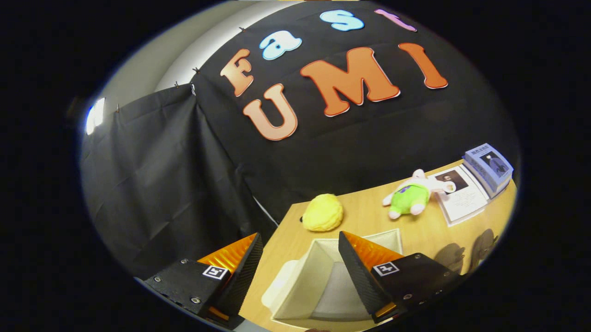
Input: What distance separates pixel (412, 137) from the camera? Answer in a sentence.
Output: It's 0.526 meters away.
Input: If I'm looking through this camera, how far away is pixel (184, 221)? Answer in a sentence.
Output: That's 0.632 meters.
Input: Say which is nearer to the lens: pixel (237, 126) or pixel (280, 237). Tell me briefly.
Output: Going with pixel (280, 237).
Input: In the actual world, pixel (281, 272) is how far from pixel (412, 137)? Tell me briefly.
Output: Around 0.806 meters, point to point.
